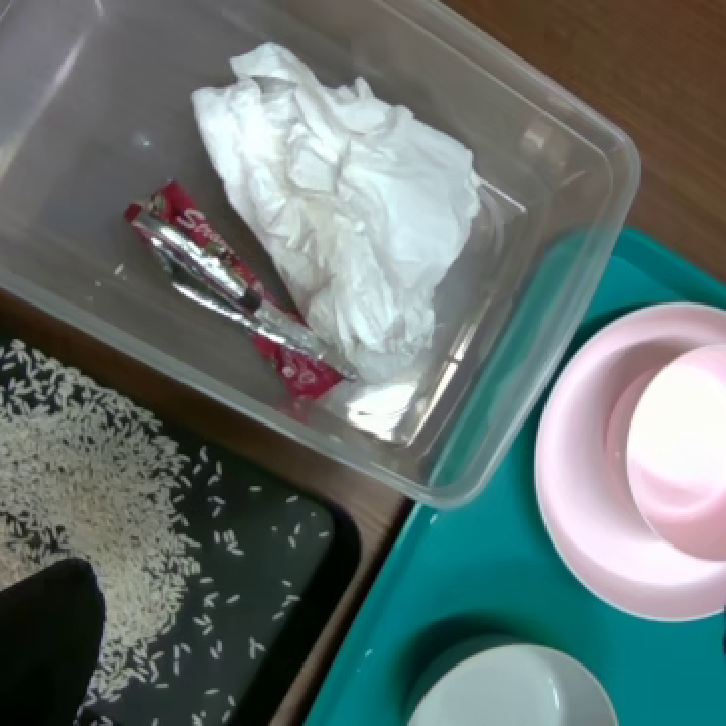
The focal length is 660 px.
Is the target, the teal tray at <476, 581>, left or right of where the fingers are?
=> Should be right.
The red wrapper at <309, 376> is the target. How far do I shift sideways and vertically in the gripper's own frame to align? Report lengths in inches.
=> It's 2.2 inches to the left and 3.3 inches down in the gripper's frame.
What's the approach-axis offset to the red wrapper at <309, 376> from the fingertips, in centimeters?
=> Around 23.3 centimeters forward.
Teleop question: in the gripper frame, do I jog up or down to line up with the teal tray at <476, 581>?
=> In gripper coordinates, pointing straight at the teal tray at <476, 581> requires the gripper to move down.
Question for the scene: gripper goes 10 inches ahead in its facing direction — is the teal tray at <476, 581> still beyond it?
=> No
